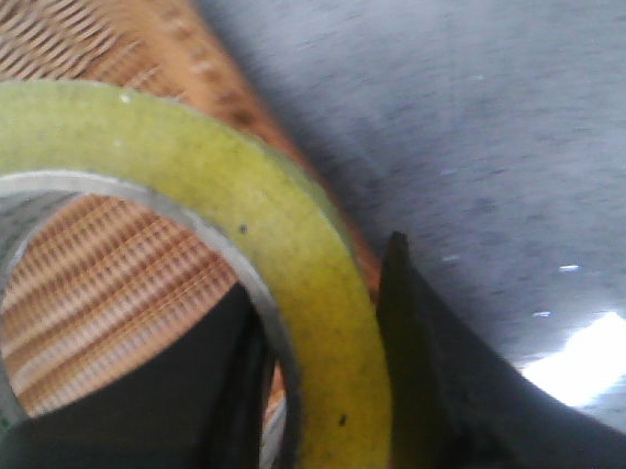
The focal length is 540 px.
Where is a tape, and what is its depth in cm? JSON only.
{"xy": [71, 136], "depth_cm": 8.6}
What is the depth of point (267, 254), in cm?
9.0
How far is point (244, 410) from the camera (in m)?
0.08
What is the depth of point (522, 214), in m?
0.25
